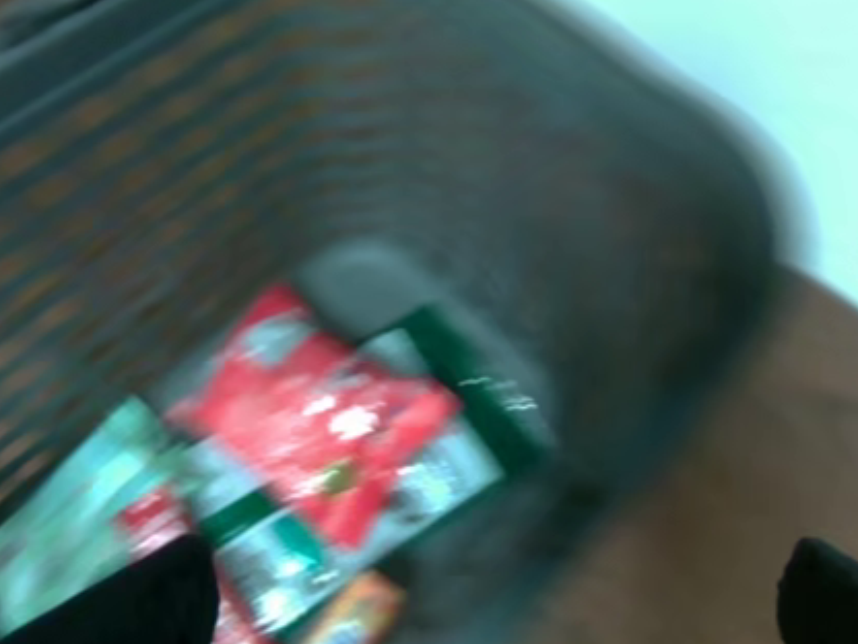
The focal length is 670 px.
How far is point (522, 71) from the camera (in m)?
0.293
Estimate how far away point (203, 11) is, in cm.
27.6
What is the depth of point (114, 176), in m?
0.291
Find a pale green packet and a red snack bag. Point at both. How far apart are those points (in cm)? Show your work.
Pale green packet: pixel (56, 550), depth: about 38.7 cm
Red snack bag: pixel (320, 420), depth: about 41.9 cm
Gap across the image: about 16.4 cm
Depth gap = 41.9 - 38.7 = 3.2 cm
Total distance = sqrt(gap across the image^2 + depth gap^2) = sqrt(16.4^2 + 3.2^2) = 16.7 cm
